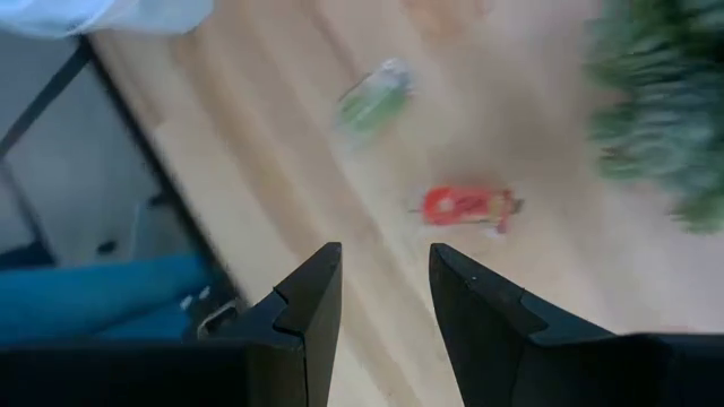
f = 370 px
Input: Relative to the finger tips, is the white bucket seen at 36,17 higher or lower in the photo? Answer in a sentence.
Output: In the photo, the white bucket seen at 36,17 appears higher than the finger tips.
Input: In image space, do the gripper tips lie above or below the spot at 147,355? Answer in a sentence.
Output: In the 2D image, the gripper tips are above the spot at 147,355.
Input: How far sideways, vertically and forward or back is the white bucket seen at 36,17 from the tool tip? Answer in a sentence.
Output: 18.4 centimeters to the left, 8.0 centimeters up and 12.2 centimeters forward to get there.
